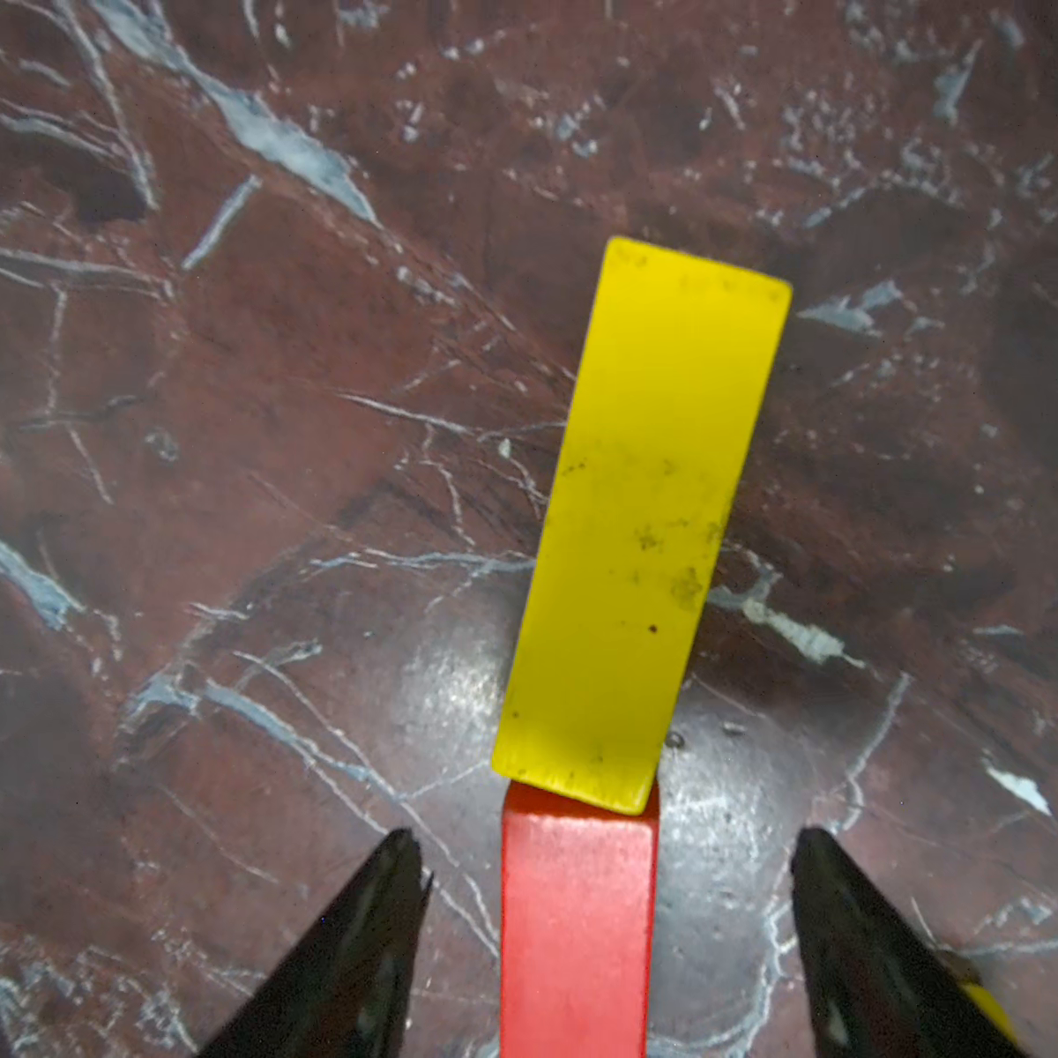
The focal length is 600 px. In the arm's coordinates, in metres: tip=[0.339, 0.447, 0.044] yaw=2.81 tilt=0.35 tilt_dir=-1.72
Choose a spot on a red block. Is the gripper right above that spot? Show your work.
Red block: at (576, 924)
Spot straight below the gripper: (612, 806)
Error right in the image ≈ -0.007 m
Error up in the image ≈ -0.023 m
Image right, in the arm's axes = (cos(yaw), sin(yaw)) = (cos(2.81), sin(2.81)) = (-0.946, 0.326)
Image up, in the arm's axes = (-sin(yaw), cos(yaw)) = (-0.326, -0.946)
Move = error right × image right + error up × image up = -0.007 × (-0.946, 0.326) + (-0.023) × (-0.326, -0.946) = (0.014, 0.019) m
Target = tip + move = (0.339, 0.447) + (0.014, 0.019) = (0.353, 0.466) m
Length of the move = √(0.014² + 0.019²) = 0.024 m
Lined up (within 0.02 m)? 0.024 ≥ 0.02, so no
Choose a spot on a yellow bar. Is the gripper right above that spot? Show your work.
Yellow bar: at (642, 523)
Spot straight below the gripper: (612, 806)
Error right in the image ≈ 0.004 m
Error up in the image ≈ 0.049 m
Image right, in the arm's axes = (cos(yaw), sin(yaw)) = (cos(2.81), sin(2.81)) = (-0.946, 0.326)
Image up, in the arm's axes = (-sin(yaw), cos(yaw)) = (-0.326, -0.946)
Move = error right × image right + error up × image up = 0.004 × (-0.946, 0.326) + 0.049 × (-0.326, -0.946) = (-0.020, -0.045) m
Target = tip + move = (0.339, 0.447) + (-0.020, -0.045) = (0.319, 0.402) m
Length of the move = √((-0.020)² + (-0.045)²) = 0.049 m
Lined up (within 0.02 m)? 0.049 ≥ 0.02, so no
